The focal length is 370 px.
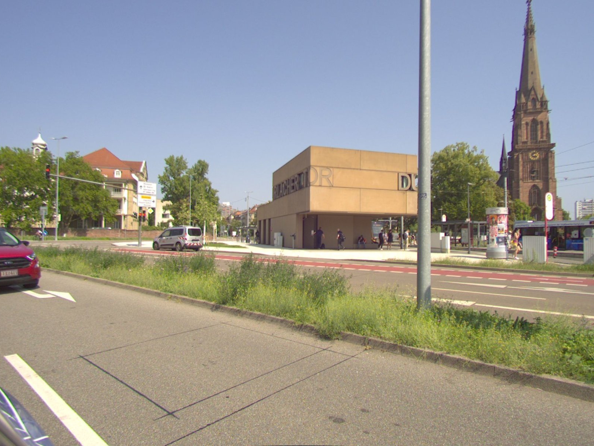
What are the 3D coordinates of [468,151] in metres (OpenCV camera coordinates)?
(36.93, -15.08, 78.88)

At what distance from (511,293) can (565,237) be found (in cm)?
3223

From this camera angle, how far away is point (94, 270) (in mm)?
11697

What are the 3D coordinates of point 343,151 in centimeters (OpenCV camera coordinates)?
(354, -521, 2782)

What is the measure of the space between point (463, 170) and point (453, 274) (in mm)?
65945

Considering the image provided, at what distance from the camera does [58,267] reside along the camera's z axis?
1256cm

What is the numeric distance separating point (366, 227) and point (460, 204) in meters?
49.9

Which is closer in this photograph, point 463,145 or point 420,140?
point 420,140

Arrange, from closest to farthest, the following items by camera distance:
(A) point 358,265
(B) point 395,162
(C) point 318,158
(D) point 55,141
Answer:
1. (A) point 358,265
2. (C) point 318,158
3. (B) point 395,162
4. (D) point 55,141

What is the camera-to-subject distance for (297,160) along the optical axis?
30.2 meters

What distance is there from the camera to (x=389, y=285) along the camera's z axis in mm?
10725

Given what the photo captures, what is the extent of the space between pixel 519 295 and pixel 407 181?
839 inches

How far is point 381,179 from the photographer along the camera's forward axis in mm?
28624

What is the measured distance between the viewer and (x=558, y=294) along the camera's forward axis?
8.87 metres

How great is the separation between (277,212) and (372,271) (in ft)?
76.0

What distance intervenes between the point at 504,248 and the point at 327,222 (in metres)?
14.1

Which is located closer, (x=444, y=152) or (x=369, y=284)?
(x=369, y=284)

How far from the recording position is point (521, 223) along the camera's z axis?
122 feet

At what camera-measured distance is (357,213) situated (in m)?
27.9

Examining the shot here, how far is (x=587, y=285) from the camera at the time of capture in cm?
1019

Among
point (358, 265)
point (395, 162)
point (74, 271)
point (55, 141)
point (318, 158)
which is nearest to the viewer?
point (74, 271)

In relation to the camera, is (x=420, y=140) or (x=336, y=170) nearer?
(x=420, y=140)

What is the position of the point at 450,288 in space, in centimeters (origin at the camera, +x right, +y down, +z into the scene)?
(421, 173, 1003)
